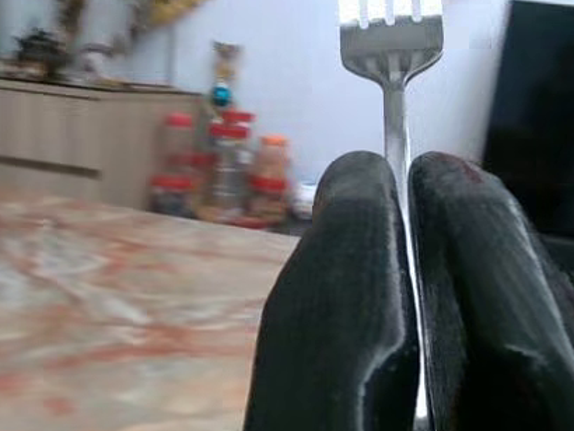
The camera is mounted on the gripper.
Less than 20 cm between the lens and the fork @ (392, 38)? yes
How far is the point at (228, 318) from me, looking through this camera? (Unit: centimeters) 54.9 cm
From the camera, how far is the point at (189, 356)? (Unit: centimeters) 46.9 cm
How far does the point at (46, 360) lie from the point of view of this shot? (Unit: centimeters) 43.7 cm
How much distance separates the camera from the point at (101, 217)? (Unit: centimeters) 90.2 cm
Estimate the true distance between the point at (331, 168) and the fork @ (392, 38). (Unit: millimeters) 38 mm
